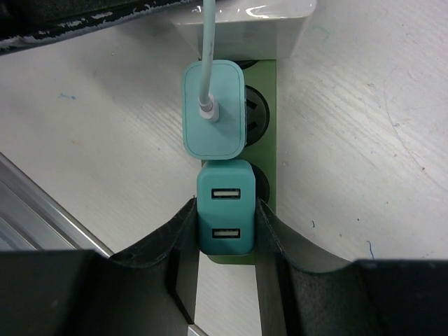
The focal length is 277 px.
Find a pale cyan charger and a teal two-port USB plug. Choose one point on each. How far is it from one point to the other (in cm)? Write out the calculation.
Pale cyan charger: pixel (215, 137), depth ≈ 12.1 cm
Teal two-port USB plug: pixel (224, 206), depth ≈ 12.2 cm
Gap in the image plane ≈ 3.1 cm
Depth gap = 12.2 − 12.1 = 0.1 cm
Straight-line distance = √(gap in the image plane² + depth gap²) = √(3.1² + 0.1²) = 3.1 cm
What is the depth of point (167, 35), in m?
0.194
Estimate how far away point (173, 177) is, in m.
0.209
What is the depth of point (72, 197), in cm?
23.3
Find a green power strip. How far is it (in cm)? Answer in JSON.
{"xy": [265, 150], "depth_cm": 17.3}
